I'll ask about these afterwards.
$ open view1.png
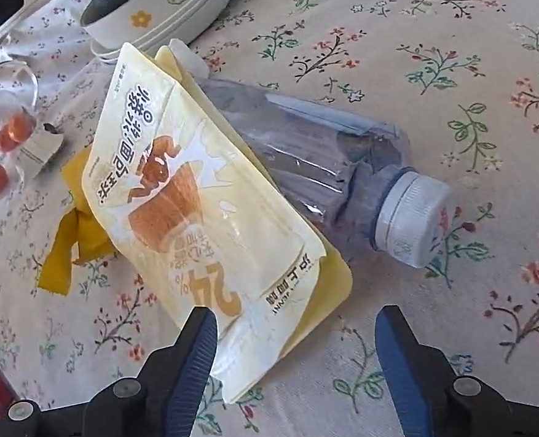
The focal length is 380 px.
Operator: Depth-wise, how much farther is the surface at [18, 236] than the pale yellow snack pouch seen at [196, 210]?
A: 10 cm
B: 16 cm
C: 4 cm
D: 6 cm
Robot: B
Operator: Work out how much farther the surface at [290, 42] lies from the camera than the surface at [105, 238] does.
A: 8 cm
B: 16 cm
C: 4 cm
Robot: C
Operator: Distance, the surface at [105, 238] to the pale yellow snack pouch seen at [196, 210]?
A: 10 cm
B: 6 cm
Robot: A
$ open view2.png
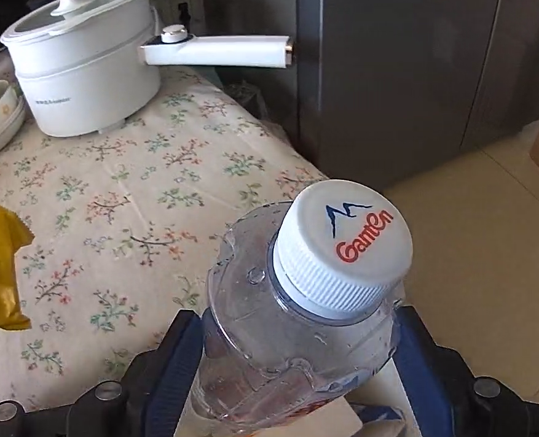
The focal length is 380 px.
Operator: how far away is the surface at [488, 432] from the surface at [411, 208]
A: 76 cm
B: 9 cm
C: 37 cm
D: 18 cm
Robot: A
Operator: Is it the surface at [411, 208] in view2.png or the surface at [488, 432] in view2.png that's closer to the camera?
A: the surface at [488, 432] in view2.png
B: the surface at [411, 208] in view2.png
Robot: A
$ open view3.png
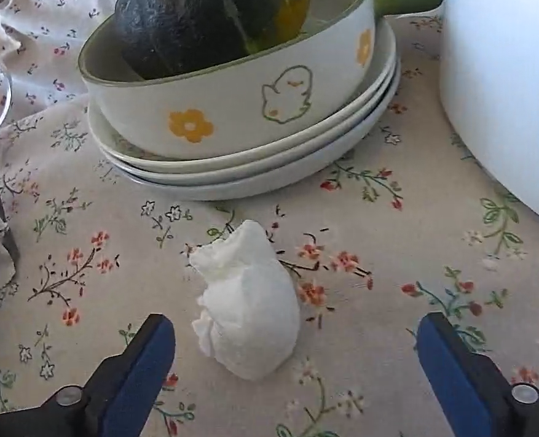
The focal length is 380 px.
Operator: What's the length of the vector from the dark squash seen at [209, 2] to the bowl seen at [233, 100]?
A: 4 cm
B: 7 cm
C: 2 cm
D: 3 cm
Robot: A
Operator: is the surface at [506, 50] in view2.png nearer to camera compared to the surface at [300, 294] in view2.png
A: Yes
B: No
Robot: B
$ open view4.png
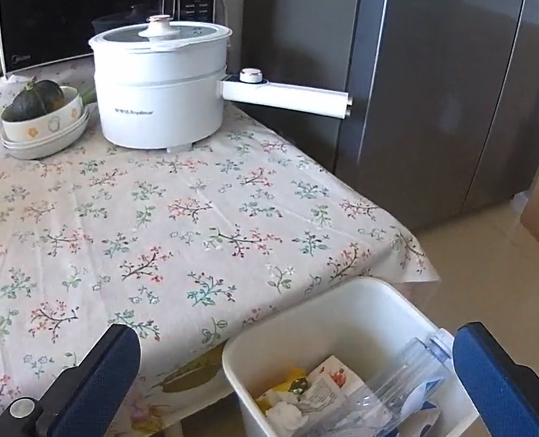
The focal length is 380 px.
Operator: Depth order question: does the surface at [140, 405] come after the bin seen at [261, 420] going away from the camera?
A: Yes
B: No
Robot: A
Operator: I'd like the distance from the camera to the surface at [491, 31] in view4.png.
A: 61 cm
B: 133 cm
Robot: A
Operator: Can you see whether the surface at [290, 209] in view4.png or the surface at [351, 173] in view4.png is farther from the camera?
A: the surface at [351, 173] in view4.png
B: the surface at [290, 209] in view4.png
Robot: A
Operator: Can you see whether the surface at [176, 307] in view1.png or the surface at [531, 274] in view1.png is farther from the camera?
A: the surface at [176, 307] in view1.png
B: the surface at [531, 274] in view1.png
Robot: A
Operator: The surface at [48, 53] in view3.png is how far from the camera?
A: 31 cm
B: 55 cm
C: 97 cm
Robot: A
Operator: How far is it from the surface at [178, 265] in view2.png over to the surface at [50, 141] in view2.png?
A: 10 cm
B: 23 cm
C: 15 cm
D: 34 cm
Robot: D
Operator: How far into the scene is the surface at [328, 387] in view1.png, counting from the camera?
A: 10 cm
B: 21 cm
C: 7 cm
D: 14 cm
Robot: D
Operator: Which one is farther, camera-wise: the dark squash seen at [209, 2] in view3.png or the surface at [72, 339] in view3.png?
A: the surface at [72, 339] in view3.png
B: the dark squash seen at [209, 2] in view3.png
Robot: A
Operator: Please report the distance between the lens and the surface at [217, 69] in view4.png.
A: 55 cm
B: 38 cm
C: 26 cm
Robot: A
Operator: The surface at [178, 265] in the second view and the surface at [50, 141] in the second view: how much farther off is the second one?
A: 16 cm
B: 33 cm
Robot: A
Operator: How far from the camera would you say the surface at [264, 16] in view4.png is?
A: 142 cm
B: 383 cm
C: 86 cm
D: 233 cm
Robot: C
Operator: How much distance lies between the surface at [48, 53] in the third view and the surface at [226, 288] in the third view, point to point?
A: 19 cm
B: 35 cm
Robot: B
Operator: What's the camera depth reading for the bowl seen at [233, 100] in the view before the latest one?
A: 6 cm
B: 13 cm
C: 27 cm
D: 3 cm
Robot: B
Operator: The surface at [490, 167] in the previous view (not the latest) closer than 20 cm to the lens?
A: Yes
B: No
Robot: A
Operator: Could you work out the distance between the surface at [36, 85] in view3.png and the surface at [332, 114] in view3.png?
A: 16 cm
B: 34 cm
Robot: B
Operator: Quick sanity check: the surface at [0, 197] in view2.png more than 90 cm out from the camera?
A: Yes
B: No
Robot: B
